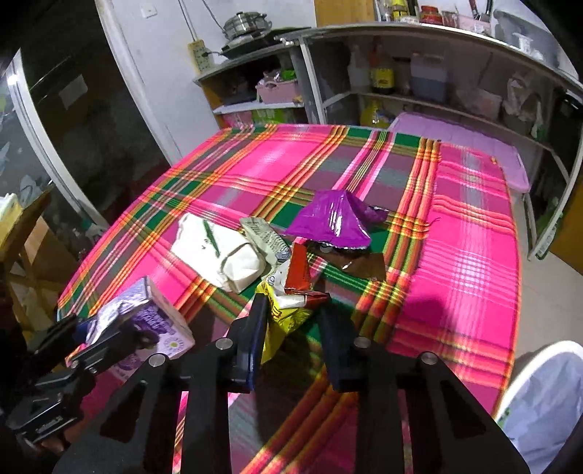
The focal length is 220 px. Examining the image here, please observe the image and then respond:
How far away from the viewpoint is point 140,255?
0.26 meters

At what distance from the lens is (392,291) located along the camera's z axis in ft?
0.48

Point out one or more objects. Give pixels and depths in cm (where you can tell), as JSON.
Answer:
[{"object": "brown wrapper", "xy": [366, 266], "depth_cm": 15.1}, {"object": "grey printed sachet", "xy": [266, 243], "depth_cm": 18.9}, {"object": "liner", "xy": [547, 394]}, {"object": "red wrapper", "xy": [299, 272], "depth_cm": 12.3}, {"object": "yellow snack wrapper", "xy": [282, 321], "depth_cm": 12.1}, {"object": "crumpled purple foil bag", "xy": [333, 221], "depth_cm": 14.8}]

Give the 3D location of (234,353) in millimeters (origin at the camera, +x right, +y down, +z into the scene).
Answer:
(-21, 40, 74)

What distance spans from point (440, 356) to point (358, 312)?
6.7 cm

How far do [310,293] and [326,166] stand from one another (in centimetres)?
19.6

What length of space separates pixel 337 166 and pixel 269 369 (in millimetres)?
232

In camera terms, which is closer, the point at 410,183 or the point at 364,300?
the point at 364,300

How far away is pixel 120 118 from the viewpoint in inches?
73.77

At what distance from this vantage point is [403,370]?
0.212ft

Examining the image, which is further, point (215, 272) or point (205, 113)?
point (205, 113)

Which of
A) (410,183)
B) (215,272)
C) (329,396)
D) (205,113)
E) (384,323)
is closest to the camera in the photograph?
(329,396)

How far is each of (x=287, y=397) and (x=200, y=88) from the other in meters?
1.43

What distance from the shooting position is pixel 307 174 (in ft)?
0.86

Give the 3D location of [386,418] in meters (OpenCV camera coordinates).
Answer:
(0.026, 0.046, 0.042)

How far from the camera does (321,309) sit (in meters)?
0.11

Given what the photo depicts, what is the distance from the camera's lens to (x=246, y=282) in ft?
0.57

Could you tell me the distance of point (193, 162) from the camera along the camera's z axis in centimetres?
40.3
